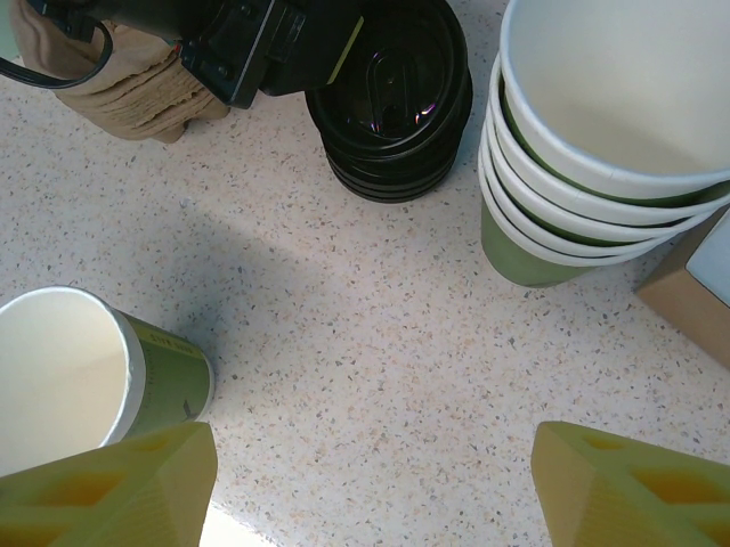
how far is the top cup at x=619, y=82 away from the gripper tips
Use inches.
5.0

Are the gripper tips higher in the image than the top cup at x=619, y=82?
no

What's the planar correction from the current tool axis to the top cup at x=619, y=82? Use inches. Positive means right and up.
(2.9, 2.6)

